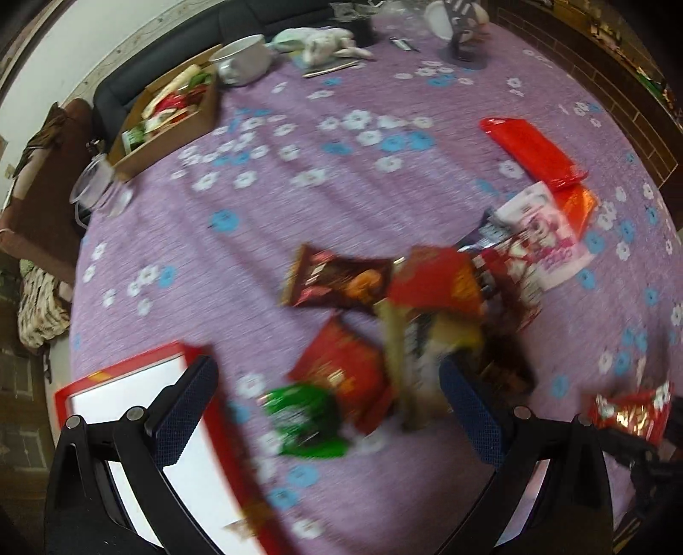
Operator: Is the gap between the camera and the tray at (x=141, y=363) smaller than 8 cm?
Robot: No.
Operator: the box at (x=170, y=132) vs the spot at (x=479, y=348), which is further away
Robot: The box at (x=170, y=132).
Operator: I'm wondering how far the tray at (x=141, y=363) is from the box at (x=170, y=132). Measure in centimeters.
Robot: 27.8 cm.
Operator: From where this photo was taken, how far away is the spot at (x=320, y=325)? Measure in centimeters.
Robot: 17.3 cm.
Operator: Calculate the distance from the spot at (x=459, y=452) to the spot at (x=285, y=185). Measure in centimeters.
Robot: 24.3 cm.
